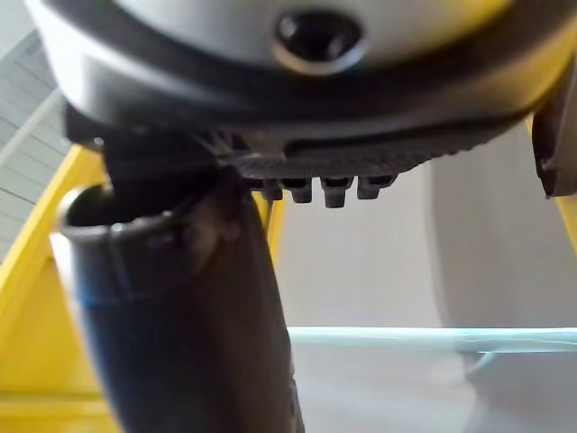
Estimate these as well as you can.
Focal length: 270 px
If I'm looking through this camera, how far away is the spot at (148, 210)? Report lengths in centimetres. About 6.1 cm.
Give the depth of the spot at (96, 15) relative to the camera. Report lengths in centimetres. About 4.8 cm.
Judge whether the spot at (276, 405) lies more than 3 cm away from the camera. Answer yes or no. Yes.
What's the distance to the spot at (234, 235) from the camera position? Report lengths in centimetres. About 6.4 cm.
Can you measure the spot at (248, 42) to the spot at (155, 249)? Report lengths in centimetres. About 4.2 cm.
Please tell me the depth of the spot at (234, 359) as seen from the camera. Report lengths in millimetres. About 62 mm.
